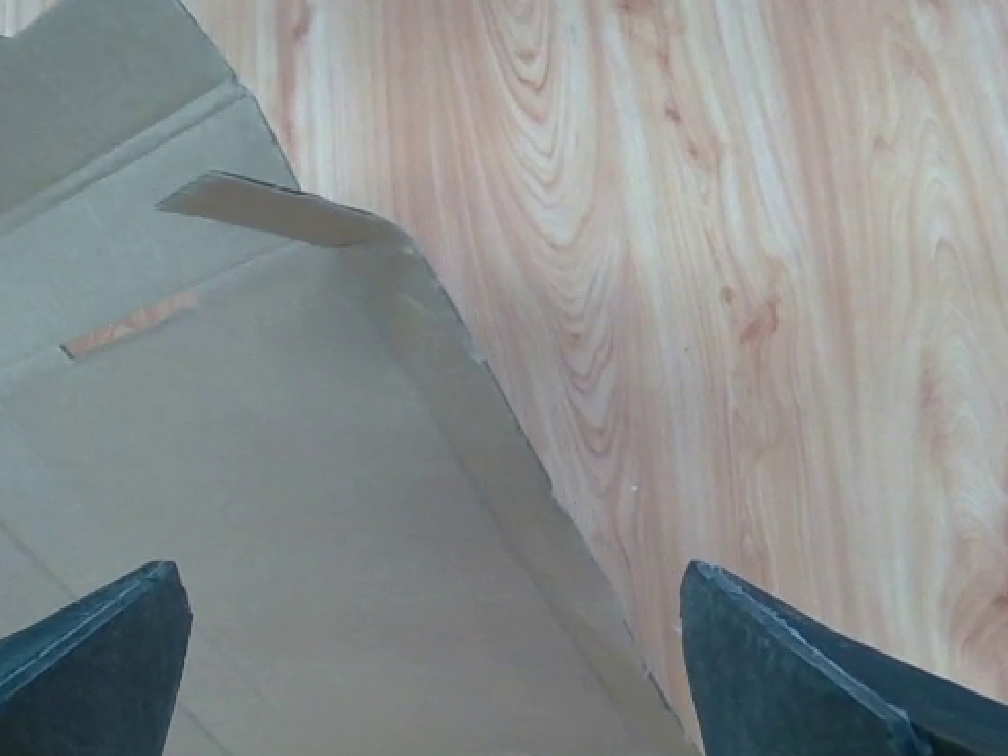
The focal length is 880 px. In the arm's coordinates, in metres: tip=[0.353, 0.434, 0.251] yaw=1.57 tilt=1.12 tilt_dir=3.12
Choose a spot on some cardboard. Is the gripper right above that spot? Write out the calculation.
Cardboard: pixel (259, 431)
Going straight down, the gripper lands at: (406, 640)
Gap right in the picture ~ -0.039 m
Gap up in the picture ~ 0.052 m
Picture right, in the arm's axes = (cos(yaw), sin(yaw)) = (cos(1.57), sin(1.57)) = (0.001, 1.000)
Picture up, in the arm's axes = (-sin(yaw), cos(yaw)) = (-1.000, 0.001)
Move = gap right * picture right + gap up * picture up = -0.039 * (0.001, 1.000) + 0.052 * (-1.000, 0.001) = (-0.052, -0.039) m
New position = tip + move = (0.353, 0.434) + (-0.052, -0.039) = (0.301, 0.395) m
Distance to move = sqrt((-0.052)**2 + (-0.039)**2) = 0.065 m
Lined up (within 0.02 m)? 0.065 >= 0.02, so no
